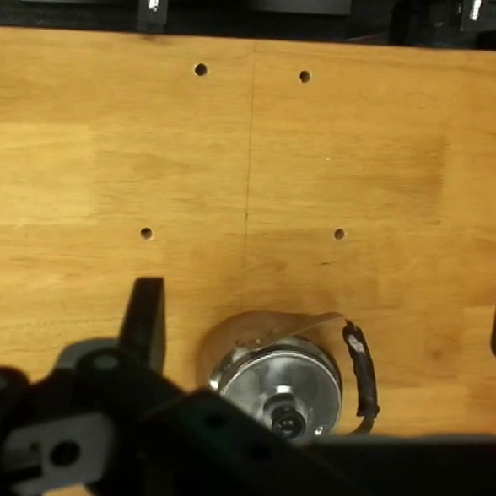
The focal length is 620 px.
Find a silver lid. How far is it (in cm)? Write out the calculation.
Pixel: (279, 380)
Edges: (235, 349), (339, 416)
Apparent size = √((339 - 235)² + (416 - 349)²) = 124 px
Physical size ≈ 9.2 cm
Depth = focal length × physical size / apparent size = 620 × 9.2 / 124 = 46.0 cm
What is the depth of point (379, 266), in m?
0.525
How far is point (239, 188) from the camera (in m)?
0.492
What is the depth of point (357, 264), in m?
0.522
